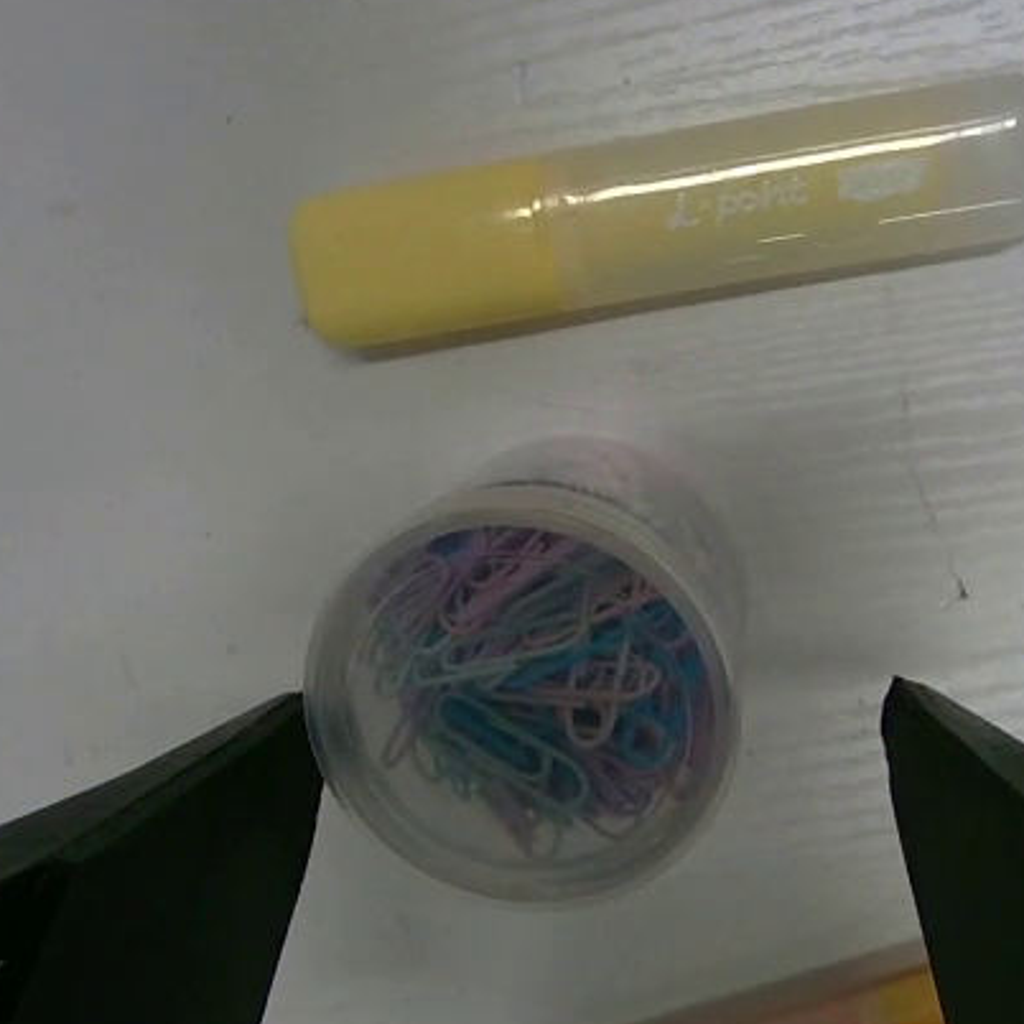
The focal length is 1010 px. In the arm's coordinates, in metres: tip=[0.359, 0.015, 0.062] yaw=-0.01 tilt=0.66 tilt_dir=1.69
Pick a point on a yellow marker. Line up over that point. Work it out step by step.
Yellow marker: pixel (880, 179)
Going straight down, the gripper lands at: (603, 710)
Gap right in the image ≈ 0.039 m
Gap up in the image ≈ 0.076 m
Image right, in the arm's axes = (cos(yaw), sin(yaw)) = (cos(-0.01), sin(-0.01)) = (1.000, -0.010)
Image up, in the arm's axes = (-sin(yaw), cos(yaw)) = (0.010, 1.000)
Move = gap right × image right + gap up × image up = 0.039 × (1.000, -0.010) + 0.076 × (0.010, 1.000) = (0.040, 0.076) m
Goal = tip + move = (0.359, 0.015) + (0.040, 0.076) = (0.399, 0.091) m
Length of the move = √(0.040² + 0.076²) = 0.086 m
Lined up already (within 0.02 m)? 0.086 ≥ 0.02, so no
